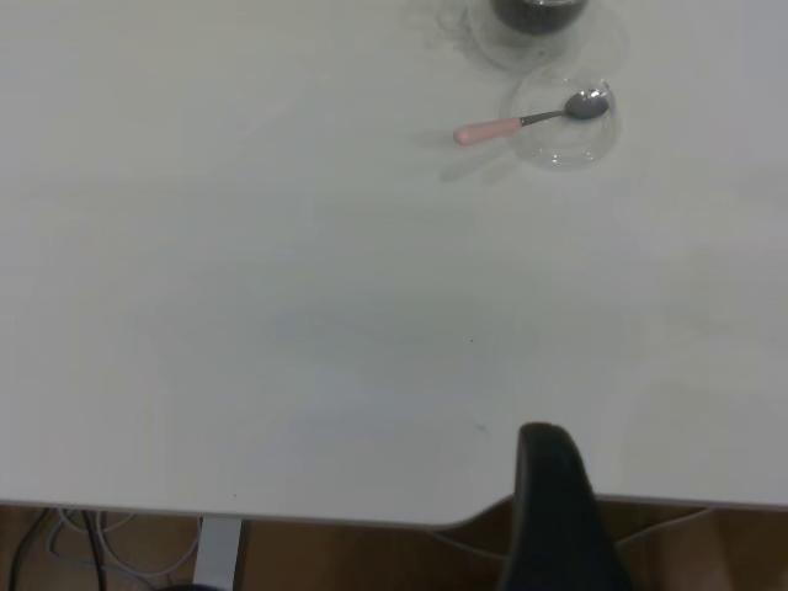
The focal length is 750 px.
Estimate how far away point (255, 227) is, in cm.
52.0
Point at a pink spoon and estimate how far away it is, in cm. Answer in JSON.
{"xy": [505, 127], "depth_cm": 55.3}
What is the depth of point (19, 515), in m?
1.270
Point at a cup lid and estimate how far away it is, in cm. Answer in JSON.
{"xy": [565, 123], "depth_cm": 56.3}
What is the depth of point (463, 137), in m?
0.546
